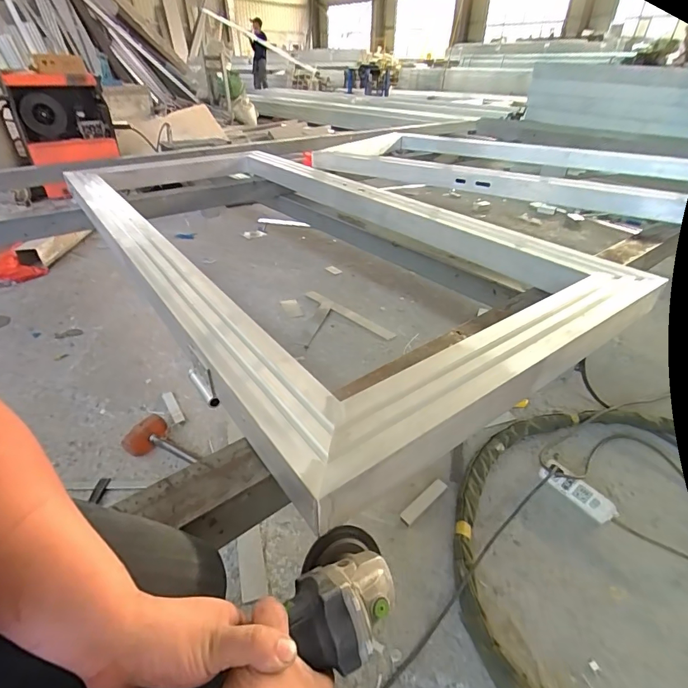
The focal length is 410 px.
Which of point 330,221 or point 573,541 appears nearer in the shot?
point 573,541

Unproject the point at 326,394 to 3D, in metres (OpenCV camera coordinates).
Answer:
(-0.023, 0.065, 0.522)

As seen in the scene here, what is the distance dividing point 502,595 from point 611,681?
195mm

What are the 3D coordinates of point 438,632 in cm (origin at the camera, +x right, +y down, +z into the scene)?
(17.3, 52.5, 74.1)

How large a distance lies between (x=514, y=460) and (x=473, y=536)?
0.258 metres

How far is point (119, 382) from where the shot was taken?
51.82 inches

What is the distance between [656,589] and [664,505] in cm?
23.6

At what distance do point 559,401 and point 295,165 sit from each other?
1.294 meters

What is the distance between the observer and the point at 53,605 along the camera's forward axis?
0.259 metres

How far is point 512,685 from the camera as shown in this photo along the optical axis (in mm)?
658

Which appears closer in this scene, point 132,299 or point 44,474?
point 44,474

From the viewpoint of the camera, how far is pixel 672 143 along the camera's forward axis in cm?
216.1

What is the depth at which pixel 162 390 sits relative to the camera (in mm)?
1252

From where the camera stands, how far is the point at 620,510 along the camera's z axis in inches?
38.00

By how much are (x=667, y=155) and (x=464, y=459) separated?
2.156 m

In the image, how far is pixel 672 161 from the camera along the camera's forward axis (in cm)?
209.5

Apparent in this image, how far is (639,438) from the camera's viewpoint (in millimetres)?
1137

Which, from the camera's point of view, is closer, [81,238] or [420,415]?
[420,415]

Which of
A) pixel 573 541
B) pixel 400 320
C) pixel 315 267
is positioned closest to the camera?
pixel 573 541

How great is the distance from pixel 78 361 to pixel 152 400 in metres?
0.403

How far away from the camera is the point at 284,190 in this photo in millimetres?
1644

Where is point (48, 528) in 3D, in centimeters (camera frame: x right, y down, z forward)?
(-20.1, 12.6, 27.8)

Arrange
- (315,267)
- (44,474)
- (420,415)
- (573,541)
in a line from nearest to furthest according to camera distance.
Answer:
(44,474)
(420,415)
(573,541)
(315,267)
